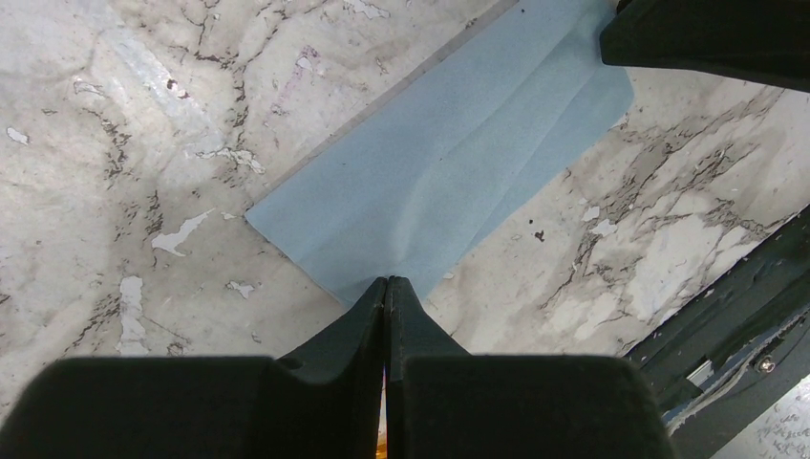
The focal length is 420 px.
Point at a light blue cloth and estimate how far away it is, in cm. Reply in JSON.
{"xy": [417, 184], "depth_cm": 14.2}
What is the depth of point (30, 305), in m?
0.120
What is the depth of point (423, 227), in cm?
14.9
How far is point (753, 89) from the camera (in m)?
0.177
